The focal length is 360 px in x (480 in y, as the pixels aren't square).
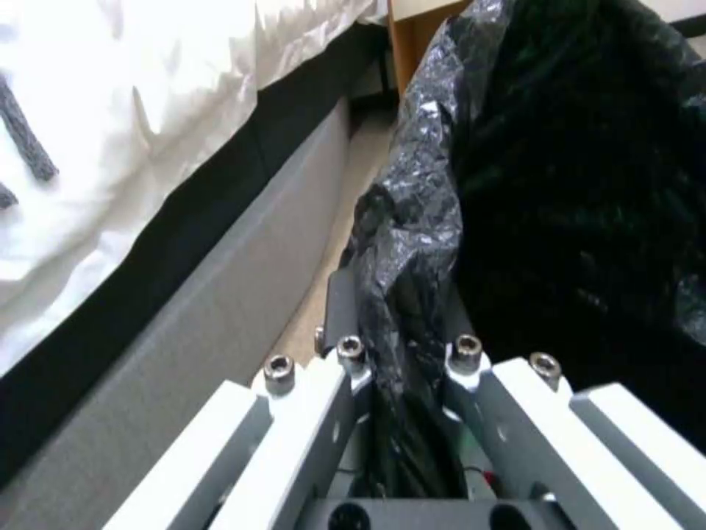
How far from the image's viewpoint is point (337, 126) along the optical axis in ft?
3.440

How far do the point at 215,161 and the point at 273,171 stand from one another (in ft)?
0.568

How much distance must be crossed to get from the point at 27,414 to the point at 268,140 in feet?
1.584

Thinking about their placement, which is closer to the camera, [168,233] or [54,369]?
[54,369]

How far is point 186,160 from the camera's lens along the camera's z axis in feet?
1.503

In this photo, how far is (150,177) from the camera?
1.321 feet

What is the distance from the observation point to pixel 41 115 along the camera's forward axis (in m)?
0.285

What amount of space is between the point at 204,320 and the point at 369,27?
40.98 inches

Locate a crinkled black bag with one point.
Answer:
[412,221]

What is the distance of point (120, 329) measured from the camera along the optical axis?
0.414 metres

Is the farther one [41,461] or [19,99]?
[41,461]

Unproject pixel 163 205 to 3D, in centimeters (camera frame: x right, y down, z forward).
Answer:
(-24.5, -5.6, 46.3)

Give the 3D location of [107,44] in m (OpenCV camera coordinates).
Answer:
(-0.234, -0.156, 0.339)

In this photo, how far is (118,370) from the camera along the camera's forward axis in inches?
16.15

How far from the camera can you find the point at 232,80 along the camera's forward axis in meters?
0.500

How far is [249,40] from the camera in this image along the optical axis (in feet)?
1.724

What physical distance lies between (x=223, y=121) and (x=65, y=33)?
0.209 metres

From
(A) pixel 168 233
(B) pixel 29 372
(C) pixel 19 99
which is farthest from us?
(A) pixel 168 233
